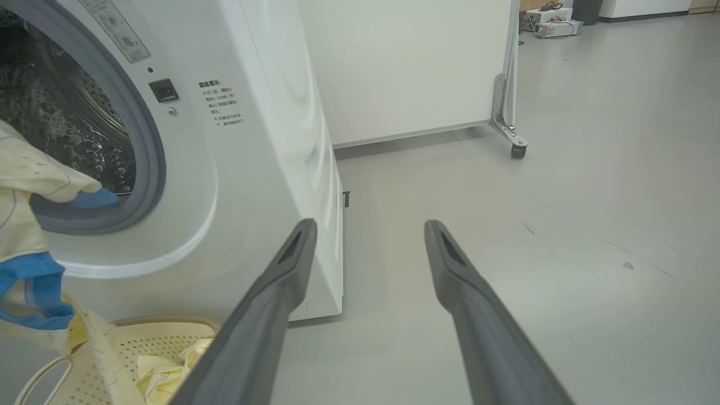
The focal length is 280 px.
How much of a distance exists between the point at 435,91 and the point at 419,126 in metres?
0.13

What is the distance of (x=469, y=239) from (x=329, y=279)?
38.3cm

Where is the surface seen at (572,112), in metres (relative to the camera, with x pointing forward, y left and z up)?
(1.139, -0.913, 0.387)

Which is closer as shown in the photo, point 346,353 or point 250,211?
point 250,211

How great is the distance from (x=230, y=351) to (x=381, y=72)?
968 millimetres

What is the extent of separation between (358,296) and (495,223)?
15.86 inches

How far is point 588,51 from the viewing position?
6.008 feet

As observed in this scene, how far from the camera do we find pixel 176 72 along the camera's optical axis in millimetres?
266

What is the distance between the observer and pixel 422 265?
2.118 ft

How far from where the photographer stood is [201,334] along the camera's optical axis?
1.517 feet

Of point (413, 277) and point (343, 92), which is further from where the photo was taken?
point (343, 92)

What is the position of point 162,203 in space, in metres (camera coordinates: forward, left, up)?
(0.372, 0.268, -0.001)

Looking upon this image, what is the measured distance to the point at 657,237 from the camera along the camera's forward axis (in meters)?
0.59

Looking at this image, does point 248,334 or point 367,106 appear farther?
point 367,106

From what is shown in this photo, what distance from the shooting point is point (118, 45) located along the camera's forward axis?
25.3 centimetres

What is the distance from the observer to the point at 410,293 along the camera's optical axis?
0.59 meters

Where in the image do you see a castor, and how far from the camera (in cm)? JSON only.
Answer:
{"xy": [517, 150], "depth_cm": 92.0}

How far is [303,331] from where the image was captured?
1.837ft
